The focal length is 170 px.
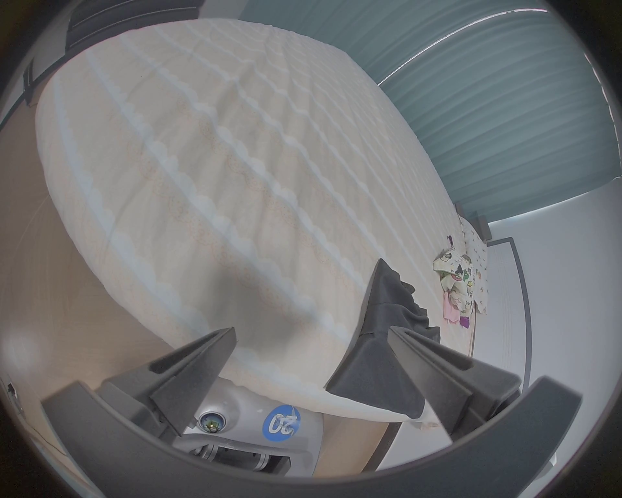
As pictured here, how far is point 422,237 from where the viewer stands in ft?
1.391

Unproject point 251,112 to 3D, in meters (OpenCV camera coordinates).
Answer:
(-0.078, -0.184, 0.180)

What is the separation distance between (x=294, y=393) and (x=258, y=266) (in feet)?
0.467

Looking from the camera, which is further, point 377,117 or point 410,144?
point 410,144

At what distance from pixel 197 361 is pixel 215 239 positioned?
0.335 feet

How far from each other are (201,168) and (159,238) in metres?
0.076

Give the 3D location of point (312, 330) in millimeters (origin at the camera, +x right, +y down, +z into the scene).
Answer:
(3, 86, 168)

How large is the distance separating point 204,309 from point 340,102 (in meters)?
0.496

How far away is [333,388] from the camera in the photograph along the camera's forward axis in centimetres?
15.6

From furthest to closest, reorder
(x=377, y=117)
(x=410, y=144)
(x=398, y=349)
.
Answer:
(x=410, y=144) > (x=377, y=117) > (x=398, y=349)

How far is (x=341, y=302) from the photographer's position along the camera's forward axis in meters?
0.200

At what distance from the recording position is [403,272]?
31.1cm

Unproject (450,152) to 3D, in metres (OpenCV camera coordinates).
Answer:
(1.214, -0.834, 1.061)

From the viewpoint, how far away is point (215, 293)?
12.5cm

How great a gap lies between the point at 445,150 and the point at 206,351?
1.819m

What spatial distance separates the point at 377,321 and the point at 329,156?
0.256 meters

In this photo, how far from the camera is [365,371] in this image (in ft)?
0.602

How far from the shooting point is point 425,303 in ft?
1.179

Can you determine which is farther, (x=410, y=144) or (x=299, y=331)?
(x=410, y=144)

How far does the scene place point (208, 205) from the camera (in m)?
0.135

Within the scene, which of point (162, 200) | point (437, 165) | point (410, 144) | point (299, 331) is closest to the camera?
point (162, 200)

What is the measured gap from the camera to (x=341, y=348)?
0.185m

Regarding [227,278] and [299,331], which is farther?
[299,331]
